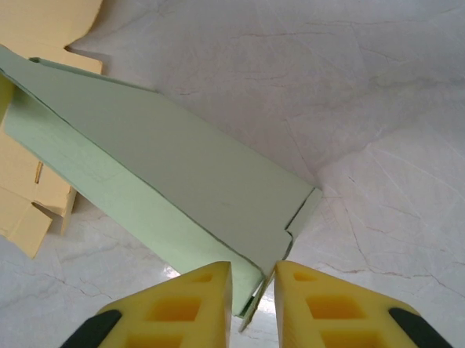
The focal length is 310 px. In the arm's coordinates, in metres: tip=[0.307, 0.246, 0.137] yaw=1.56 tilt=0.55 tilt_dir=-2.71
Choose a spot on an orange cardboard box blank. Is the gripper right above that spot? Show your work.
Orange cardboard box blank: at (49, 9)
Where the gripper would land: (252, 277)
Offset right in the picture ~ -0.214 m
Offset up in the picture ~ 0.179 m
Picture right, in the arm's axes = (cos(yaw), sin(yaw)) = (cos(1.56), sin(1.56)) = (0.011, 1.000)
Picture up, in the arm's axes = (-sin(yaw), cos(yaw)) = (-1.000, 0.011)
Move = offset right * picture right + offset up * picture up = -0.214 * (0.011, 1.000) + 0.179 * (-1.000, 0.011) = (-0.181, -0.212) m
Goal = tip + move = (0.307, 0.246) + (-0.181, -0.212) = (0.126, 0.034) m
Length of the move = sqrt((-0.181)**2 + (-0.212)**2) = 0.279 m
Lined up (within 0.02 m)? 0.279 >= 0.02, so no
